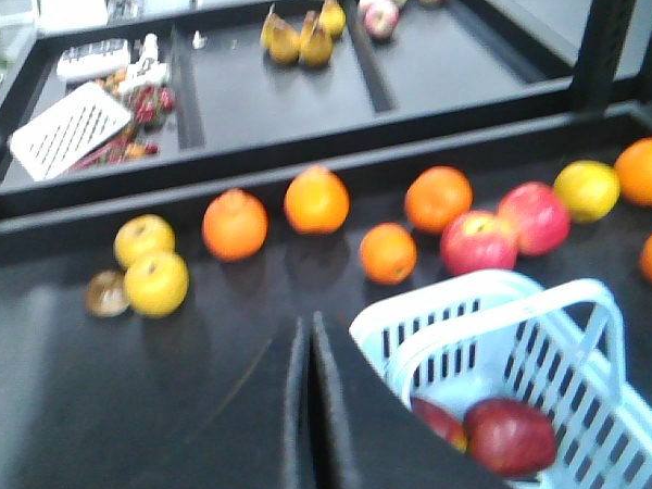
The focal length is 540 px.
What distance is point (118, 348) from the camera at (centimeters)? It's 68.8 cm away.
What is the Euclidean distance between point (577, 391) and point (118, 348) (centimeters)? Roughly 52.2 cm.
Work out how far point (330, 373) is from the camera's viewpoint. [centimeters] I'd say 9.2 cm.
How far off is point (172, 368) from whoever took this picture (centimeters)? 65.9 cm, roughly.
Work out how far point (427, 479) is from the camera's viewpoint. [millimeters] The depth is 64 mm.
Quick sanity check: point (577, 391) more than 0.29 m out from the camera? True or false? True.
